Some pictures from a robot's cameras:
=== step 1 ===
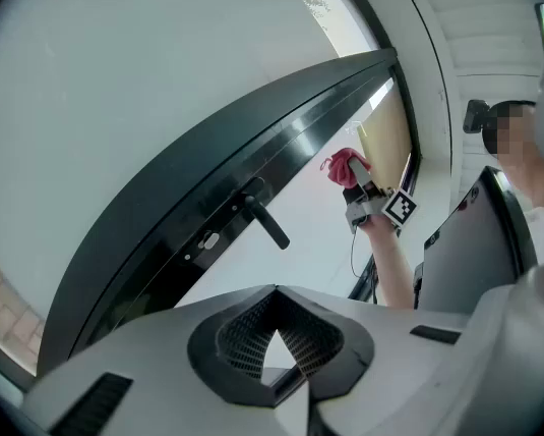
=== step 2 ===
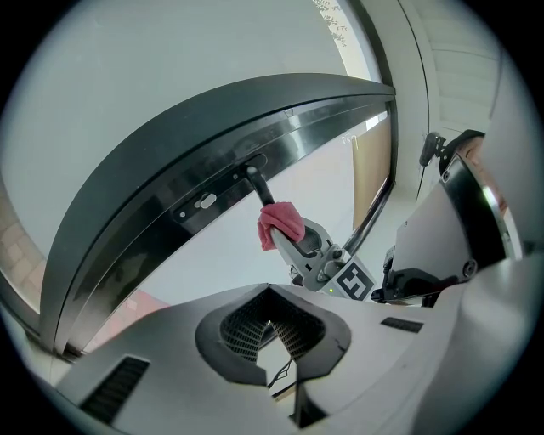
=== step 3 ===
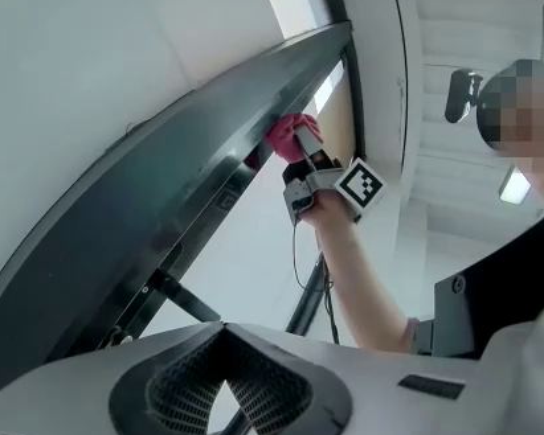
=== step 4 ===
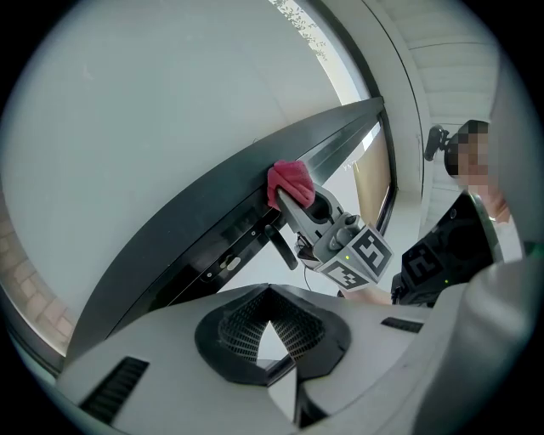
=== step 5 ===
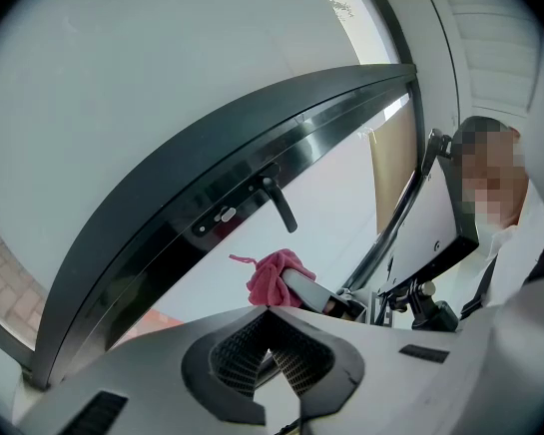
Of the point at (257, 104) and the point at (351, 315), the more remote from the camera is the point at (257, 104).
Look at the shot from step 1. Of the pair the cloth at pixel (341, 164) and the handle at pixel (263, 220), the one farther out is the cloth.
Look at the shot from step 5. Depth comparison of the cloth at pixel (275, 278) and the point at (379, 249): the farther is the point at (379, 249).
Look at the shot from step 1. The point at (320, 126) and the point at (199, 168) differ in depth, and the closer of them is the point at (199, 168).
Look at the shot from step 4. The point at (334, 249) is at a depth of 0.166 m.
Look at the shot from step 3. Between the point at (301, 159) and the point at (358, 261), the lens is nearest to the point at (358, 261).
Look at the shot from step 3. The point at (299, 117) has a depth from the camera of 0.365 m.
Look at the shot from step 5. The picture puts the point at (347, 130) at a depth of 0.350 m.
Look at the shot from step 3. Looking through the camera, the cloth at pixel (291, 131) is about 0.355 m away.
